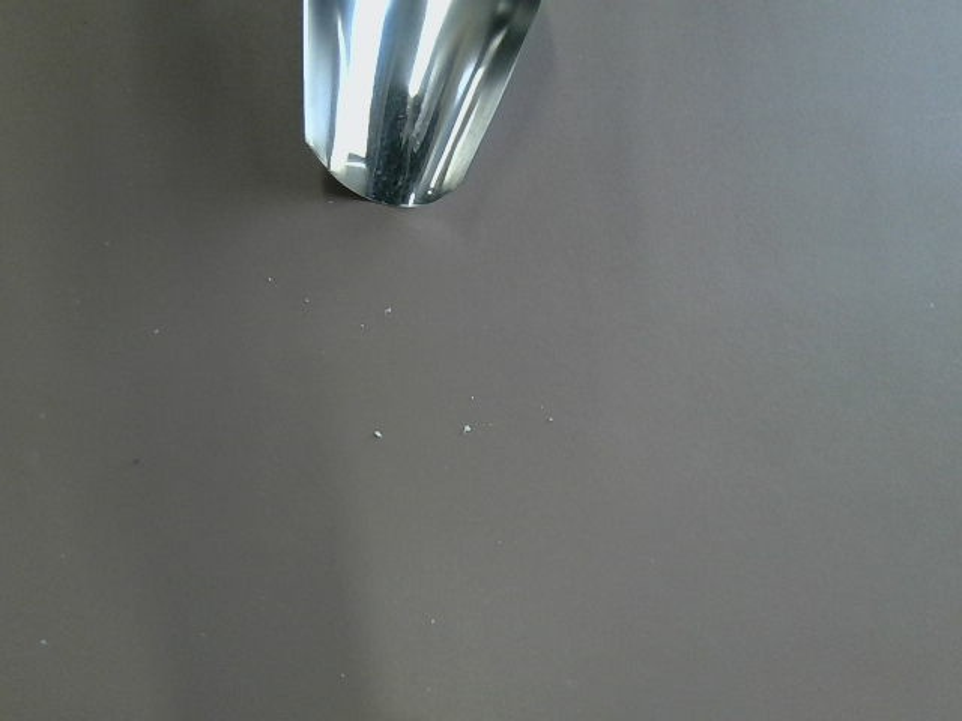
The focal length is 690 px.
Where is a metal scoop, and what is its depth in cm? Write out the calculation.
Location: (414, 89)
Endpoints: (302, 103), (499, 103)
Span in pixels = 499 - 302 = 197 px
True span ≈ 8.2 cm
Distance from the camera = focal length * true span / span in pixels = 690 * 8.2 / 197 = 28.7 cm
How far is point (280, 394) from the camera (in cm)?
31.0
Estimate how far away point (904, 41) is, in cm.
32.3
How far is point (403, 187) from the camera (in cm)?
30.1
